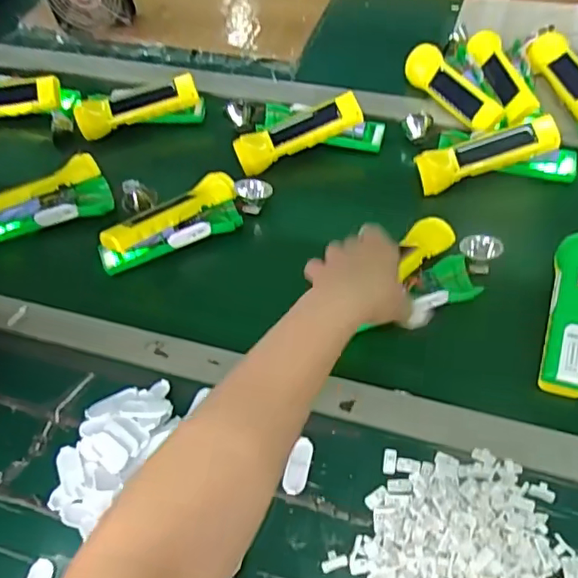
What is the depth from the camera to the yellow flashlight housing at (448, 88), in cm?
71.1
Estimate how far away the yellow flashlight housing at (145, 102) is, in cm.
76.7
